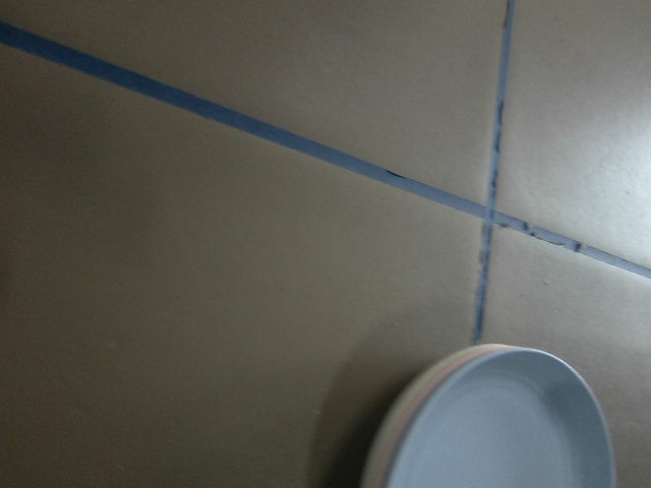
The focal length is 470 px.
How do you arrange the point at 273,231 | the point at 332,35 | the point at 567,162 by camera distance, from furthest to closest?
the point at 567,162, the point at 332,35, the point at 273,231

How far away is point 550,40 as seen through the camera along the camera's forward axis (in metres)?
0.43

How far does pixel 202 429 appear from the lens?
263mm

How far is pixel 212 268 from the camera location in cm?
26.8

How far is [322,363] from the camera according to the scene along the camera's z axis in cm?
30.1

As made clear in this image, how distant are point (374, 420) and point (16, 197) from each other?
24.7 centimetres

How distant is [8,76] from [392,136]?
0.744 ft

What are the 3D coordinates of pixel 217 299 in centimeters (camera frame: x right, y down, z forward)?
(-6.2, 3.0, 26.9)

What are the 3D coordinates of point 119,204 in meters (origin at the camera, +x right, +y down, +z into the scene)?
(-0.107, -0.022, 0.245)

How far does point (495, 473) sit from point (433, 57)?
0.31 m

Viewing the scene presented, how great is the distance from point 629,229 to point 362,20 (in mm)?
352

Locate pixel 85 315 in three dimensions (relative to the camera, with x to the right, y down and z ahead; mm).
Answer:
(-119, 34, 235)

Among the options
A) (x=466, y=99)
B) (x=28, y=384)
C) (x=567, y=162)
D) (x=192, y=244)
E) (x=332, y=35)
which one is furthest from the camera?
(x=567, y=162)

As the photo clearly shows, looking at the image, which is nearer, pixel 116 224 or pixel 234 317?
pixel 116 224

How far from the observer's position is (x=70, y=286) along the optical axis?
0.763 feet

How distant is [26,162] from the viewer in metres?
0.23

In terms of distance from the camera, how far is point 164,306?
254mm

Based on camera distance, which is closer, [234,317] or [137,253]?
[137,253]

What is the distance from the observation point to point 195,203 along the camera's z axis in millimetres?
265

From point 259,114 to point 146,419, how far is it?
0.600ft

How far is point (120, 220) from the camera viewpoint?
245 mm

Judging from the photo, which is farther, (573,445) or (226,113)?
(573,445)

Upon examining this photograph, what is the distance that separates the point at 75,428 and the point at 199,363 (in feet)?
0.22
